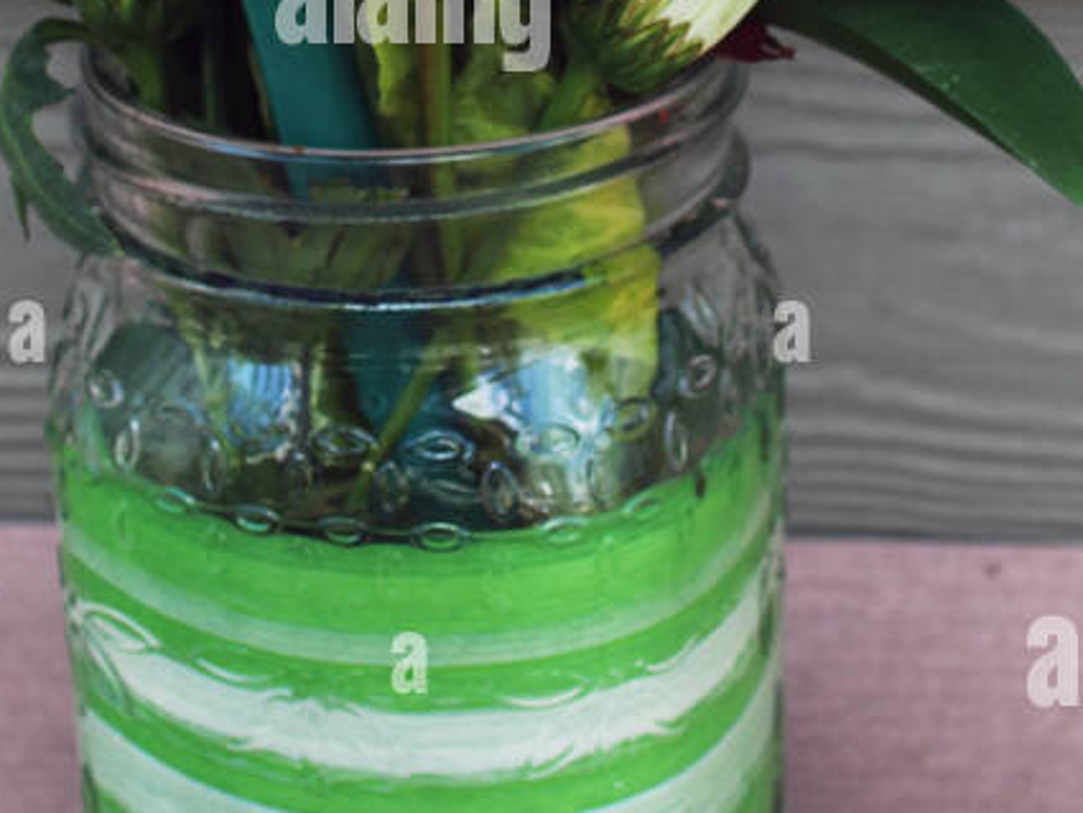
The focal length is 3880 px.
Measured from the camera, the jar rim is 0.46 m away.
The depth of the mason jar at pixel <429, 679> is 0.48 m.
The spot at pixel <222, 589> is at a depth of 0.49 m.
